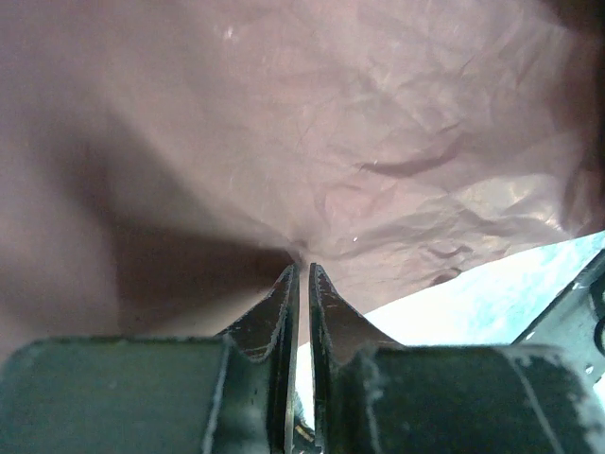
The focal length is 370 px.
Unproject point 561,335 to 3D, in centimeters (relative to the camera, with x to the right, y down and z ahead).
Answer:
(17.7, 7.5, 25.6)

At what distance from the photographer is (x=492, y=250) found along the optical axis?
0.199 m

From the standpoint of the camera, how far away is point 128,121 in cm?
11.4

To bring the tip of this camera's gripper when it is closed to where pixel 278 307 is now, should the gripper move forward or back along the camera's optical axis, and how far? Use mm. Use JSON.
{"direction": "back", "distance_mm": 48}

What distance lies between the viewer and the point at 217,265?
14.3 centimetres

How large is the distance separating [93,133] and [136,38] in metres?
0.031

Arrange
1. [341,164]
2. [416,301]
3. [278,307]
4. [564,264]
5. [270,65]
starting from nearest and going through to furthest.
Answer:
[278,307], [270,65], [341,164], [416,301], [564,264]

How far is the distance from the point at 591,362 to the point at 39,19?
377 mm

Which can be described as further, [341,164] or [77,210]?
[341,164]

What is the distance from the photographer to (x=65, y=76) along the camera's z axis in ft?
0.341

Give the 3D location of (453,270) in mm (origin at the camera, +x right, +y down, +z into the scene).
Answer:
(75, 21, 191)

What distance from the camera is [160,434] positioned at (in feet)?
0.101

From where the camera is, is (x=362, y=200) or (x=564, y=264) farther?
(x=564, y=264)

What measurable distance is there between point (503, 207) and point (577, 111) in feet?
0.196

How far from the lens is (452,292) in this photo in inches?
7.87

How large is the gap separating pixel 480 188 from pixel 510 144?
26 mm

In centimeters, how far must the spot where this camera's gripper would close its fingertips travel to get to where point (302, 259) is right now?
0.9

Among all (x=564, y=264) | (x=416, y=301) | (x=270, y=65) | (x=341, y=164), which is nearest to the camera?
(x=270, y=65)

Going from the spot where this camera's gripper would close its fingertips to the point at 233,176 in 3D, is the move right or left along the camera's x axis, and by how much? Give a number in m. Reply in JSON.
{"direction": "left", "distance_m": 0.025}

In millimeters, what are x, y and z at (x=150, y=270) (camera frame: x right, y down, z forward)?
(-57, 15, 134)

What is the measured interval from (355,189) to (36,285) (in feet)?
0.390

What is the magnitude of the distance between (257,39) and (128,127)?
0.050 metres

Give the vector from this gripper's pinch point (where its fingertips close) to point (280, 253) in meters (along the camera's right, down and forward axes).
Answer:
(-0.010, -0.008, 0.003)

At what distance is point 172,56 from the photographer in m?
0.113

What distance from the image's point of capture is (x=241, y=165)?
0.437 ft

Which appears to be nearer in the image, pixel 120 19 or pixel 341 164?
pixel 120 19

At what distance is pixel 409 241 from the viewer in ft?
0.570
